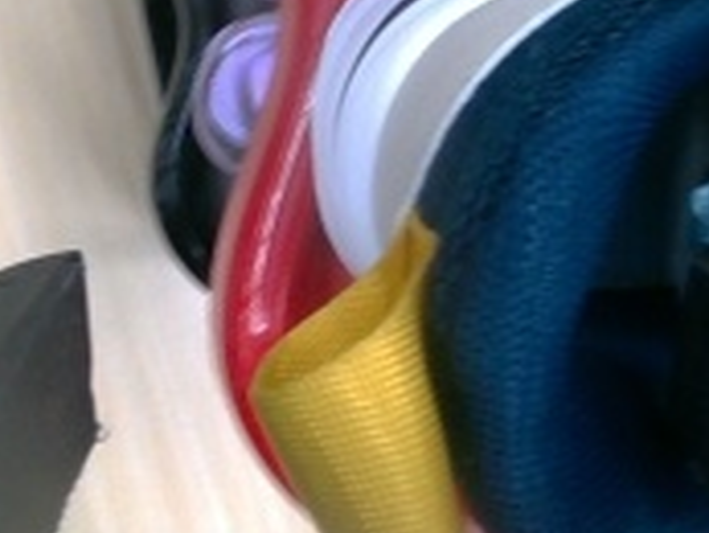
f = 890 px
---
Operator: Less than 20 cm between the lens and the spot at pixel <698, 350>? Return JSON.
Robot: {"estimate": true}
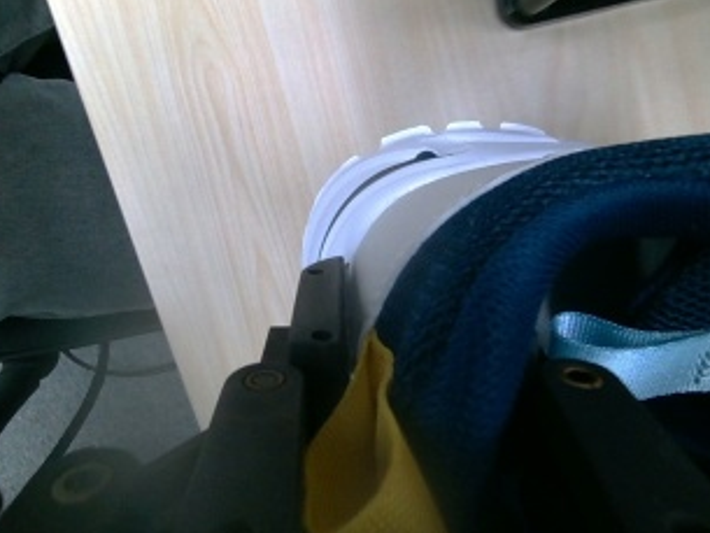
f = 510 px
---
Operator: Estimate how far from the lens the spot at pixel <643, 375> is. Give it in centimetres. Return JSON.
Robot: {"estimate_cm": 9}
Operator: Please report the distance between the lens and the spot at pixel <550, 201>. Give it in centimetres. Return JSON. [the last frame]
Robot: {"estimate_cm": 8}
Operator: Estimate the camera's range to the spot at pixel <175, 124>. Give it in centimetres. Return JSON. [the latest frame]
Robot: {"estimate_cm": 28}
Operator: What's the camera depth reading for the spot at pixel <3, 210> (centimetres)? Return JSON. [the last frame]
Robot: {"estimate_cm": 36}
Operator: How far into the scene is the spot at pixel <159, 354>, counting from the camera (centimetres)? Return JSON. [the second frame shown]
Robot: {"estimate_cm": 102}
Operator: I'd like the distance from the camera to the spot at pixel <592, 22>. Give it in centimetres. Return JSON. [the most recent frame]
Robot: {"estimate_cm": 27}
